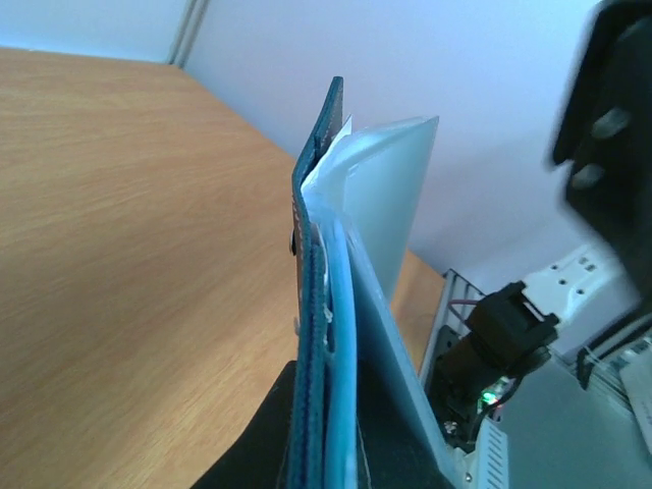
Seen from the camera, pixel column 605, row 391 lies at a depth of 73.4 cm.
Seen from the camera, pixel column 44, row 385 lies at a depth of 26.5 cm.
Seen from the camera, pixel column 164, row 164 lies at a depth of 53.5 cm.
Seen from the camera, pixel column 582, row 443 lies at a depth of 55.8 cm.
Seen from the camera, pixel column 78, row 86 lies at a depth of 56.7 cm.
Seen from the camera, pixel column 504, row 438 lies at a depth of 47.6 cm.
